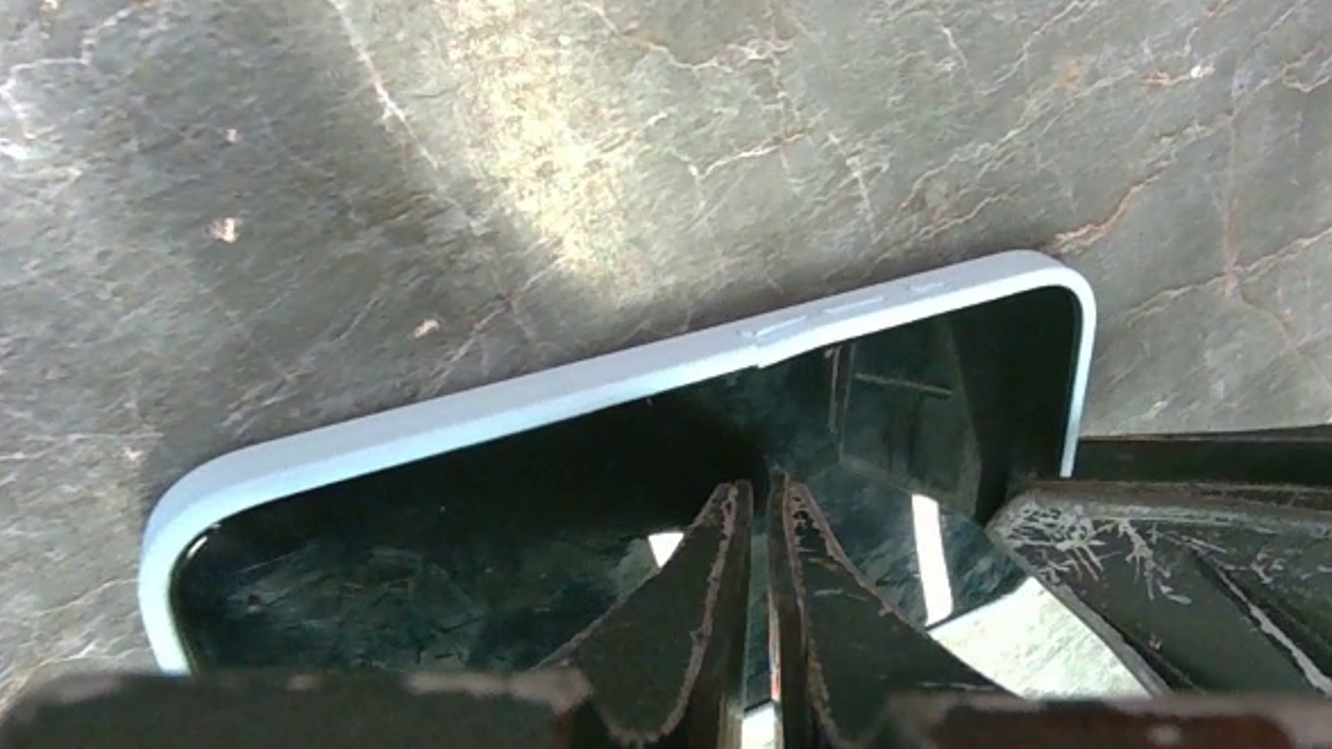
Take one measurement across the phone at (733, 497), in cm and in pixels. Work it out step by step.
Real size ~ 15.2 cm
Endpoints: (153, 647), (1078, 409)
Size in the image = sqrt((1078 - 153)**2 + (647 - 409)**2) = 955 px
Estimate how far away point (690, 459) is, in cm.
15.0
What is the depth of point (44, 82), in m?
0.10
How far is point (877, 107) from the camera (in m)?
0.15
